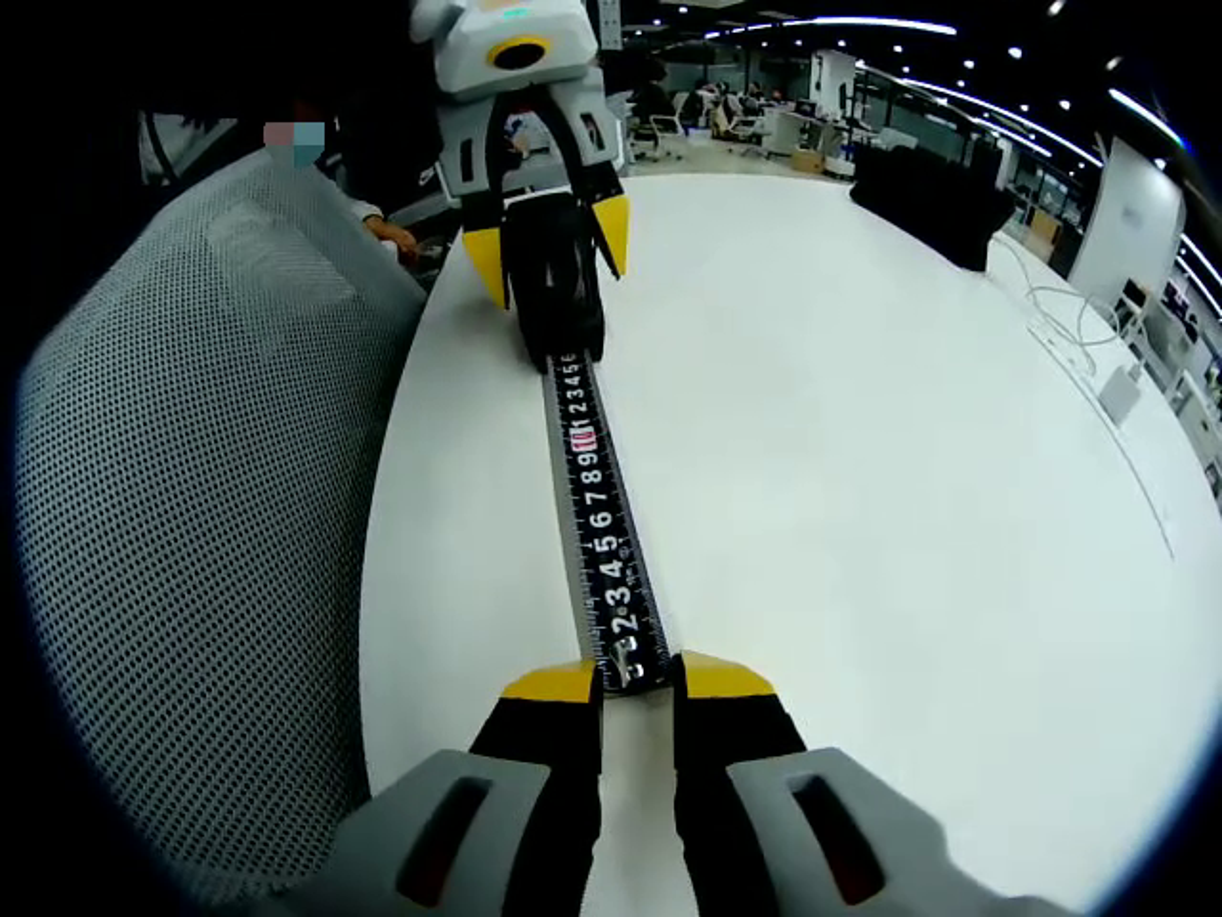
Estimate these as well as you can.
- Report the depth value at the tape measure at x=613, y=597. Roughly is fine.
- It's 13 cm away.
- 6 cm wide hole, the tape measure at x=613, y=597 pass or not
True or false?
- True
